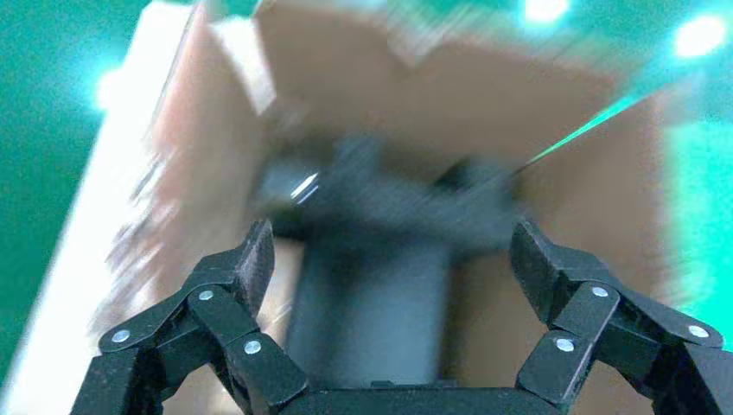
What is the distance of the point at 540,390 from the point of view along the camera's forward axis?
74 millimetres

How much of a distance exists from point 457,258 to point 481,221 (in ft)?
0.38

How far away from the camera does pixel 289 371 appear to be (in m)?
0.08

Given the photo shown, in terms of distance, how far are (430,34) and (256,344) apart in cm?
21.0

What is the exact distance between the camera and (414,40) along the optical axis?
0.24m

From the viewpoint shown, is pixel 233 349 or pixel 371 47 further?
pixel 371 47

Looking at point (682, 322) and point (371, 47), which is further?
point (371, 47)

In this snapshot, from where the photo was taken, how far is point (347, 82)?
285 millimetres

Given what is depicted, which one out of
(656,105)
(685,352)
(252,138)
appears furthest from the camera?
(252,138)

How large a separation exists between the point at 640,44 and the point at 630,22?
0.03 m

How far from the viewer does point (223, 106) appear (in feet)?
0.91

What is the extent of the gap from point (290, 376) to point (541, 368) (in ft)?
0.17

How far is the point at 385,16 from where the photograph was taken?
0.23 meters

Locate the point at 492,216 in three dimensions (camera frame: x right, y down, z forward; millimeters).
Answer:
(122, 4, 367)

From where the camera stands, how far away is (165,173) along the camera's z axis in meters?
0.22

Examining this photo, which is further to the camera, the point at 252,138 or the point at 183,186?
the point at 252,138

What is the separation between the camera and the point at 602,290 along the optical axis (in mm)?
107

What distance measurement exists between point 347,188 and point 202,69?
0.548 feet

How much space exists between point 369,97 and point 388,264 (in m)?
0.22

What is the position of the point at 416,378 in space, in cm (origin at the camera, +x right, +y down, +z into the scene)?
(5.8, 19.7, 44.3)

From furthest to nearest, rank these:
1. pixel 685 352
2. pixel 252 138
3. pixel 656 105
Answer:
pixel 252 138
pixel 656 105
pixel 685 352

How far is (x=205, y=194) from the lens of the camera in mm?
273

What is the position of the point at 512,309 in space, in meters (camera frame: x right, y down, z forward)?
(0.144, 0.097, 0.372)
